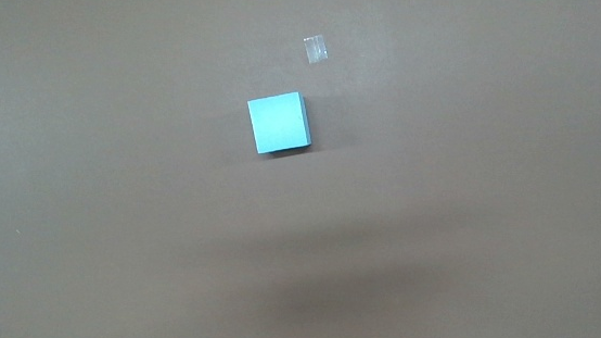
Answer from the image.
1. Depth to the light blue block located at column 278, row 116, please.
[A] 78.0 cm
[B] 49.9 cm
[B]
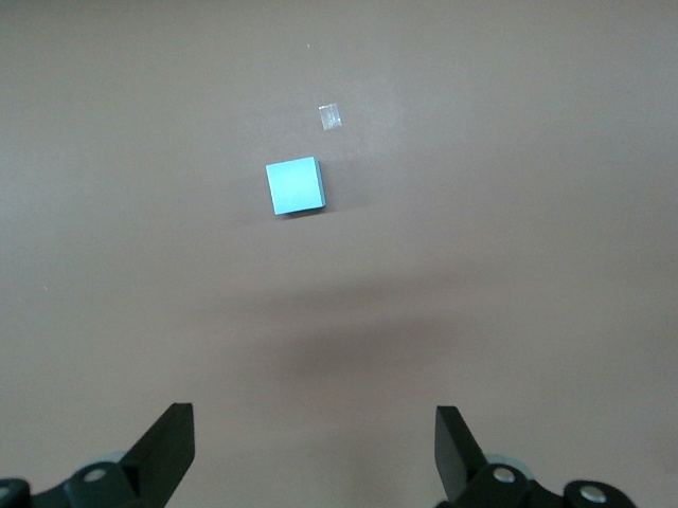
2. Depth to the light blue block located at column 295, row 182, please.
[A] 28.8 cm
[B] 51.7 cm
[B]
